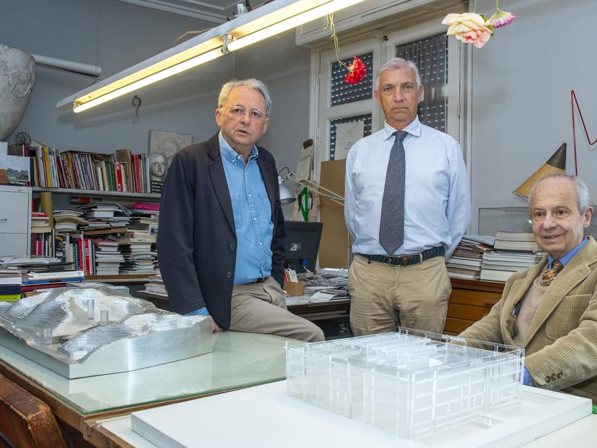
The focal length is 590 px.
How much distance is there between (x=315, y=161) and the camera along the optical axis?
5577 millimetres

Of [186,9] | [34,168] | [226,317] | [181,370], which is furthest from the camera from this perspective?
[186,9]

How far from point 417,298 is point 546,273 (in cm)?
81

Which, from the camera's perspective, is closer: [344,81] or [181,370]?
[181,370]

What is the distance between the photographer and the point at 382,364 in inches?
38.4

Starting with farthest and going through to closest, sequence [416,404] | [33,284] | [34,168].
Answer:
[34,168]
[33,284]
[416,404]

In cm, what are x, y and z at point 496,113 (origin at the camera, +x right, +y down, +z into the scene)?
(140, -78, 410)

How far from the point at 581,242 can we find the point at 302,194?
376 centimetres

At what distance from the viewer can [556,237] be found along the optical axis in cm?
182

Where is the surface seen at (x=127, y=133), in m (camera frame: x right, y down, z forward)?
(-1.69, -0.90, 5.89)

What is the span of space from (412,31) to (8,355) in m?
4.09

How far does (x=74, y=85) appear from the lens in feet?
18.4

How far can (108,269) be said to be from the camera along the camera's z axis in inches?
203

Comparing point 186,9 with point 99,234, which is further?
point 186,9

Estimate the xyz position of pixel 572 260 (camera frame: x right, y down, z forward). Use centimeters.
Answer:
(84, 11, 176)

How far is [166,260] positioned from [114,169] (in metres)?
3.52

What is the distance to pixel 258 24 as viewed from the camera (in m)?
2.39

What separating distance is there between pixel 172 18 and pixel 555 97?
161 inches

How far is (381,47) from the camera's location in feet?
16.4

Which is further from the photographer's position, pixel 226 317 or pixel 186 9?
pixel 186 9

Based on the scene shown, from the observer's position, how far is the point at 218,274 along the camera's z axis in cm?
215

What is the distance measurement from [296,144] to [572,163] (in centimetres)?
288

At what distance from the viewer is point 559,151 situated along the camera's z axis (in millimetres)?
3383
